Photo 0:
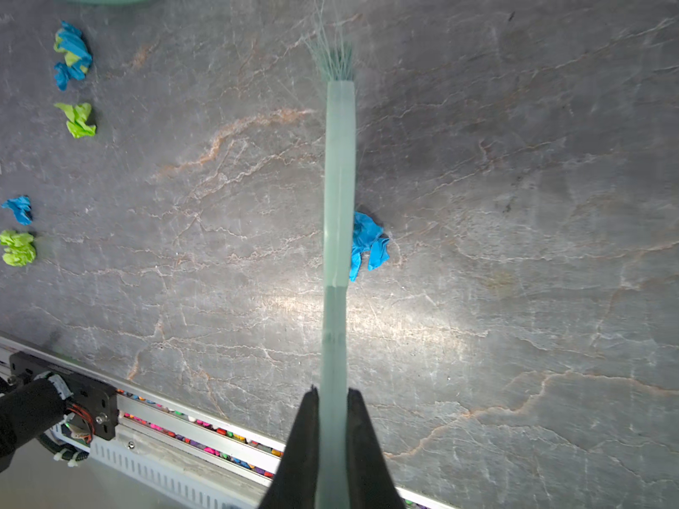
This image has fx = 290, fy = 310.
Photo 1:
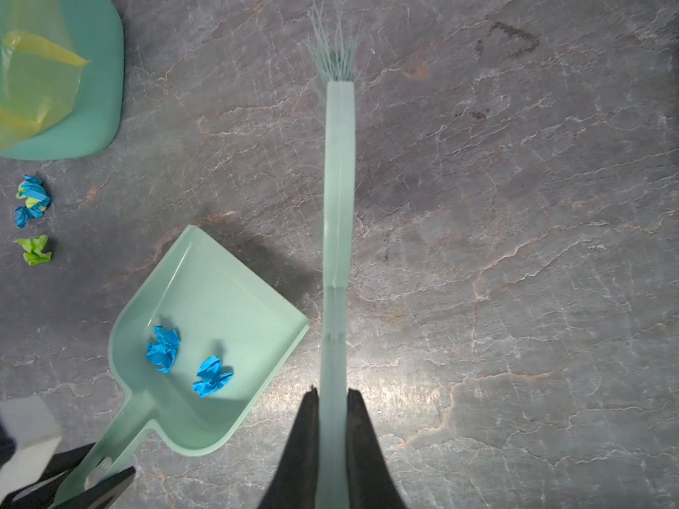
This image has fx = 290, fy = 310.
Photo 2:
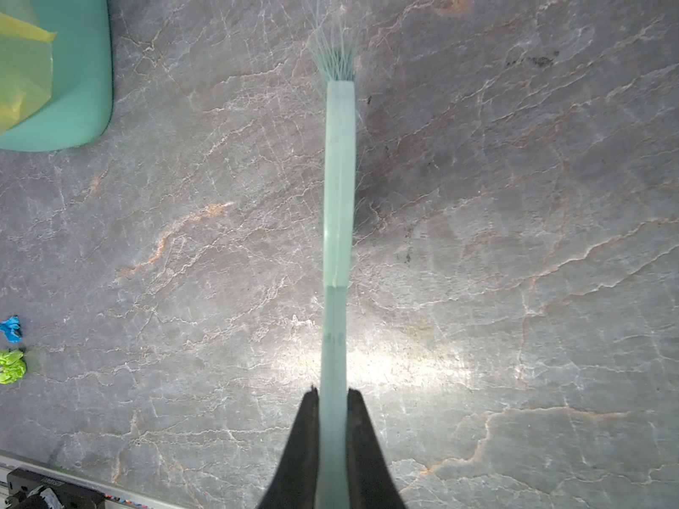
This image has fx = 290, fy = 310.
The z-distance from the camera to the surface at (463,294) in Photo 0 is 0.22 m.
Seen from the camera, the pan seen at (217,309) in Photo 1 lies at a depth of 0.27 m.
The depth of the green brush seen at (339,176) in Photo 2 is 0.09 m.
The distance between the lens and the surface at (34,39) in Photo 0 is 0.30 m.
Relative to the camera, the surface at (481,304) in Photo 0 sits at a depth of 0.22 m.
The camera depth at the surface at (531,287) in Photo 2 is 0.19 m.
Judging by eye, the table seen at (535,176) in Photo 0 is 0.20 m from the camera.
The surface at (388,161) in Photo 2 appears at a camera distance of 0.21 m.
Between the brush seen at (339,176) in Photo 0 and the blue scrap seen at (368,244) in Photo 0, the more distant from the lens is the blue scrap.
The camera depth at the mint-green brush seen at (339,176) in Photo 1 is 0.09 m.
